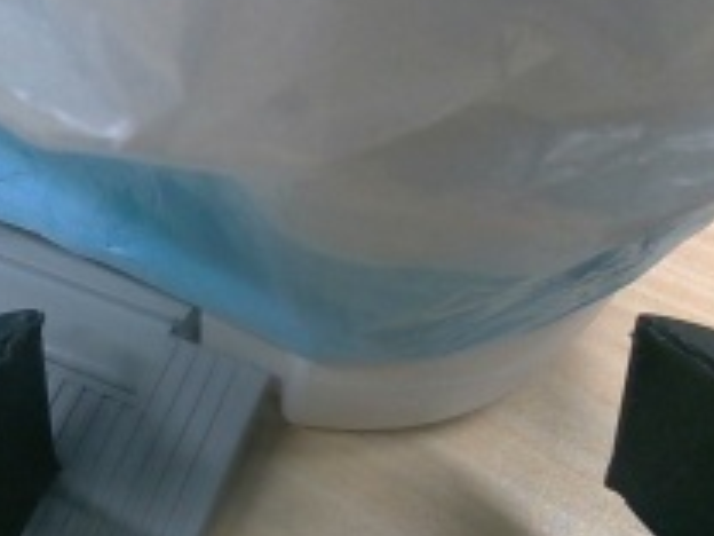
I need the actual distance from the grey pedal at x=135, y=465 to point x=612, y=238, not the on-screen one.

approx 6 centimeters

What distance separates point x=612, y=238 from the camera?

Roughly 7 centimeters from the viewpoint.

Of point x=413, y=242 and point x=176, y=317, which is a longer way from the camera?

Farther: point x=176, y=317

Please tell me the depth of the grey pedal at x=135, y=465 as seen from the camera.

9 centimeters from the camera.

